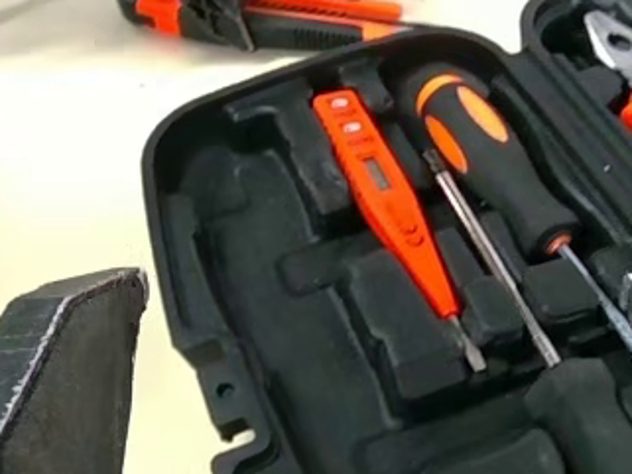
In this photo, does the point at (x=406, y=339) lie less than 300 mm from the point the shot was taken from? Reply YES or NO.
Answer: YES
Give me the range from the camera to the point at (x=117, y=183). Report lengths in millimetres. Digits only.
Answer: 302
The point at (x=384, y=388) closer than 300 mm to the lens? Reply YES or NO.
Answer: YES
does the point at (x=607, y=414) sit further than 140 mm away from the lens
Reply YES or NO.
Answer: YES
